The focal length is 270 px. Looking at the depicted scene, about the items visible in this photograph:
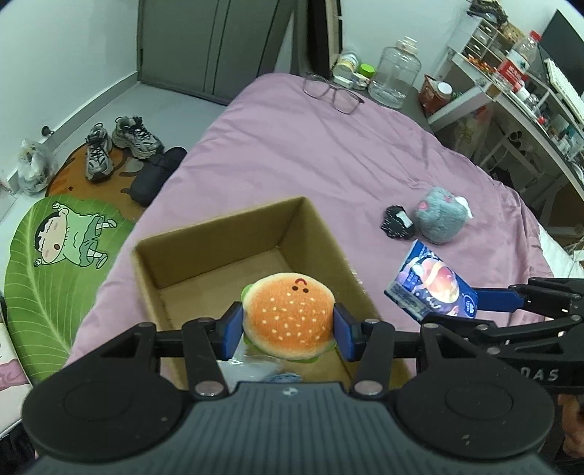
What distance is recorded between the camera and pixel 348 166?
1.411 ft

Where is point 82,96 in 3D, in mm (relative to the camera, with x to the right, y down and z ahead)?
(-954, -679, 839)

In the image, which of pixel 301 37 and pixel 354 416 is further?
pixel 301 37

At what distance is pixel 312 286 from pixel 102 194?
939 mm

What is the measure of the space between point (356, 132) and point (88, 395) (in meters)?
0.537

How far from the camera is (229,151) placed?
0.373 m

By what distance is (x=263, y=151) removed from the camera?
15.48 inches

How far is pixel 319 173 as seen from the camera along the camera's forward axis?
0.404 m

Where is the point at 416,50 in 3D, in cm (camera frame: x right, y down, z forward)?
(35.7, -54.2, 56.1)

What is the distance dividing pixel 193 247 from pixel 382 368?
0.189m

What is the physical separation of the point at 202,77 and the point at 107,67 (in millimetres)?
510

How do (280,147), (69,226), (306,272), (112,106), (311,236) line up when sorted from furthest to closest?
1. (112,106)
2. (69,226)
3. (280,147)
4. (306,272)
5. (311,236)

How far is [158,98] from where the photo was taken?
1.141 metres

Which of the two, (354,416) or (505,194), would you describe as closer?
(354,416)

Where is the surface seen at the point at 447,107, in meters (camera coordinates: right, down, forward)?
(0.484, -0.415, 0.655)

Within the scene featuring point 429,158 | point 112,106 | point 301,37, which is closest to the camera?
point 429,158

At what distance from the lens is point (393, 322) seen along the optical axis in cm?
30.6

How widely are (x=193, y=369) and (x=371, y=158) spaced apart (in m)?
0.469

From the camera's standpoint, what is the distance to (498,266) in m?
0.408

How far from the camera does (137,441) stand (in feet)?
0.123

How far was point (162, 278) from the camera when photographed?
0.236 meters

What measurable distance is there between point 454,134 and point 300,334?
1078 mm

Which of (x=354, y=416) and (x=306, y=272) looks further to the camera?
(x=306, y=272)
